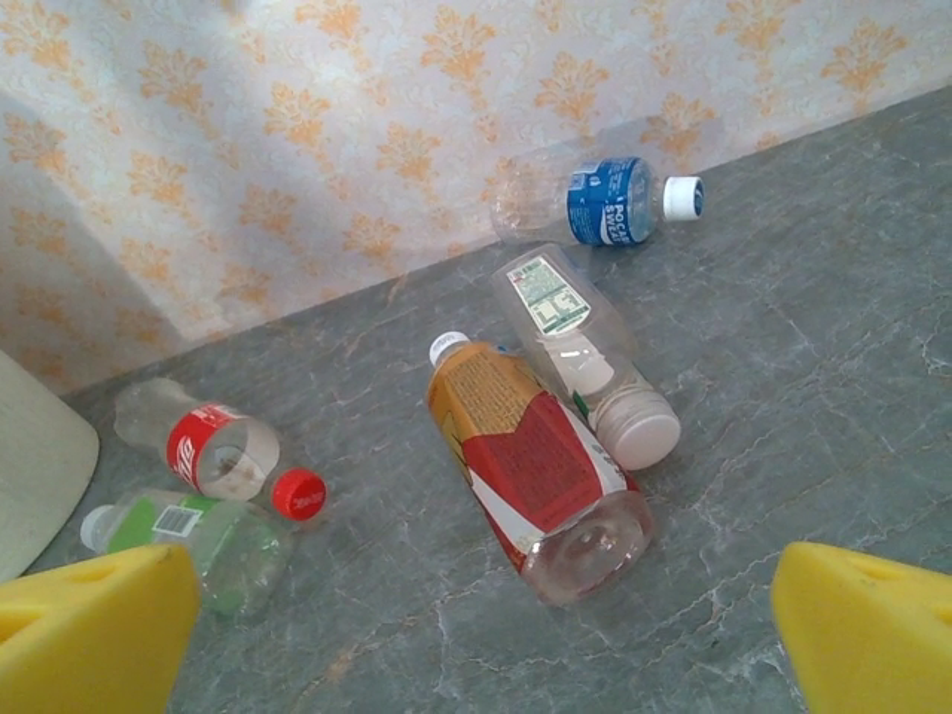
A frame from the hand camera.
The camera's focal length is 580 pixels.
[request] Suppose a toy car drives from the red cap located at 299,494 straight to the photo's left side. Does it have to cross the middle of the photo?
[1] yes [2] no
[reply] 2
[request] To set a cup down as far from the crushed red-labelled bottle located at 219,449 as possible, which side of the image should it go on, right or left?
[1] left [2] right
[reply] 2
